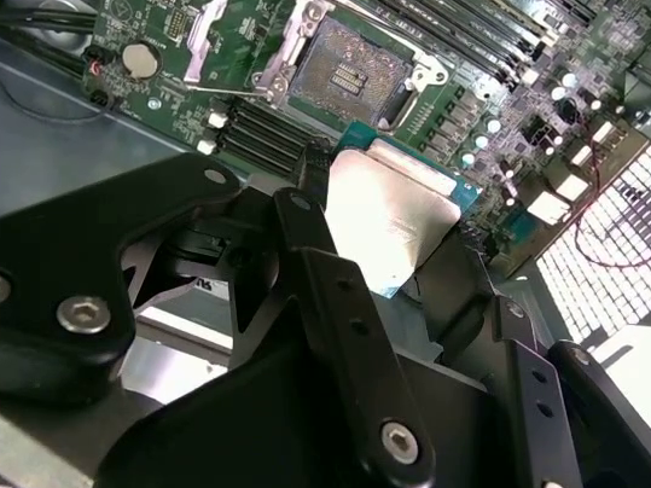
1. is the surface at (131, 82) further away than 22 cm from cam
Yes
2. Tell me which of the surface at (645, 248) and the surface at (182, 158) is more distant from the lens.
surface at (645, 248)
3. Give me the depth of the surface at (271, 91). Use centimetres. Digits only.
29.0
